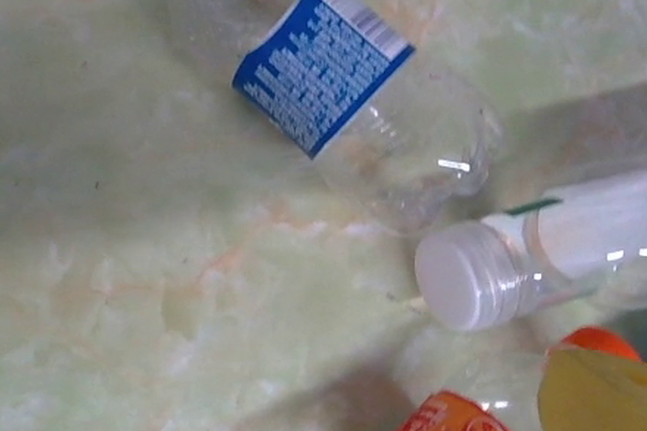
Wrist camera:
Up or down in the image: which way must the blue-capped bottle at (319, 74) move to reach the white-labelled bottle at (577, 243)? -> down
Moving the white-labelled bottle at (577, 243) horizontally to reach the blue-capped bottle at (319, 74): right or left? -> left
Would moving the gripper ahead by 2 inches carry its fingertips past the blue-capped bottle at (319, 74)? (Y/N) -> N
